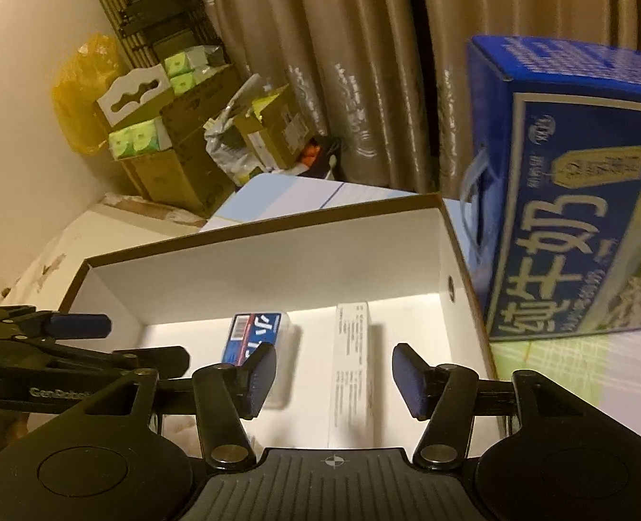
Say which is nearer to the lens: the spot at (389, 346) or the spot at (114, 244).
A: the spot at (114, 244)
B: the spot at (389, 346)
B

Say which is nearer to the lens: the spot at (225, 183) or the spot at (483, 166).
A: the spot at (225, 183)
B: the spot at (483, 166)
B

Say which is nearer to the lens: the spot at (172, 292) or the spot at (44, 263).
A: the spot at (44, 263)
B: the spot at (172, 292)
B

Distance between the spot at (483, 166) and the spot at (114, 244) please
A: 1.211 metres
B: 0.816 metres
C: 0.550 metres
A

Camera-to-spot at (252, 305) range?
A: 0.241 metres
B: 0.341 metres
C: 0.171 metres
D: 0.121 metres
B

